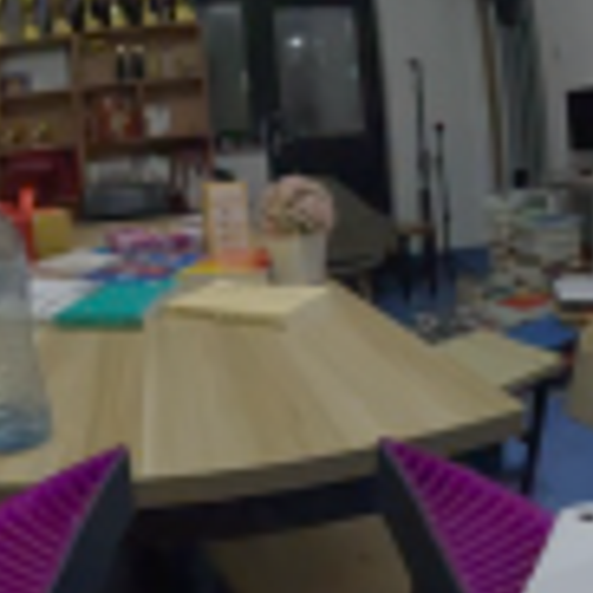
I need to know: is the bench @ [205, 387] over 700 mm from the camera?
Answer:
nope
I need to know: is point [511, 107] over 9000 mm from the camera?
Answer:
nope
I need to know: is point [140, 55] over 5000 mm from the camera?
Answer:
nope
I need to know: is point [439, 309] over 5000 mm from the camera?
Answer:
nope
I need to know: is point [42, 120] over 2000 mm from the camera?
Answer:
yep
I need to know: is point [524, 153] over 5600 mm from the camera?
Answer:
nope
